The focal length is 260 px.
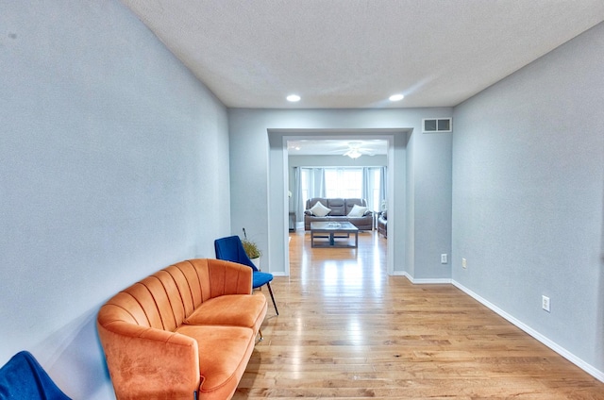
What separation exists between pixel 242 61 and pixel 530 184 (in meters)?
2.85

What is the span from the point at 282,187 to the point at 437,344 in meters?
2.71

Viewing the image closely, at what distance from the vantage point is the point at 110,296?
145 centimetres

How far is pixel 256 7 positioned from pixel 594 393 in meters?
3.33

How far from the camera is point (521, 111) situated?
8.11 ft

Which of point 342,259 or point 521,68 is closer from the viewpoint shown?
point 521,68

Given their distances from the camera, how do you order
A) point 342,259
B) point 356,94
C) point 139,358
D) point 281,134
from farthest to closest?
1. point 342,259
2. point 281,134
3. point 356,94
4. point 139,358

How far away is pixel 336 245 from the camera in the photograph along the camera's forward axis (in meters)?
6.29

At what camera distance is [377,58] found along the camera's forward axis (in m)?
2.26

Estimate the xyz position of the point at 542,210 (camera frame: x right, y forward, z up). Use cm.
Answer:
(209, 225, -9)

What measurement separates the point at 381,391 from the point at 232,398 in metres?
0.99

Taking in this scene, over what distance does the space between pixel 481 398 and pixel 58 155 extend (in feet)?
8.99

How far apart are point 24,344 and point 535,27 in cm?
340

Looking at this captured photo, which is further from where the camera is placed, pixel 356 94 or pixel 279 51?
pixel 356 94

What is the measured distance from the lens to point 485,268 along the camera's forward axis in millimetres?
3004

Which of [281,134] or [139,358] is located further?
[281,134]

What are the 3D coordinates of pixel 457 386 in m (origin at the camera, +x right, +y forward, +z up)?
(1.07, 1.78, -1.28)

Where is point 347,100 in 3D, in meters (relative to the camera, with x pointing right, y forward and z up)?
(0.59, 3.32, 1.28)

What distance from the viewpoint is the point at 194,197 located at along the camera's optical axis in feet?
8.34

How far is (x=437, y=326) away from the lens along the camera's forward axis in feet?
8.36

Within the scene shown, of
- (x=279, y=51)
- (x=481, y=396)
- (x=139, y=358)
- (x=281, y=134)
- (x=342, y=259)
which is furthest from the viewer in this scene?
(x=342, y=259)

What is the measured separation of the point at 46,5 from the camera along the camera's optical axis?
1.10 meters

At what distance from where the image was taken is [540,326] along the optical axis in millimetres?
2293
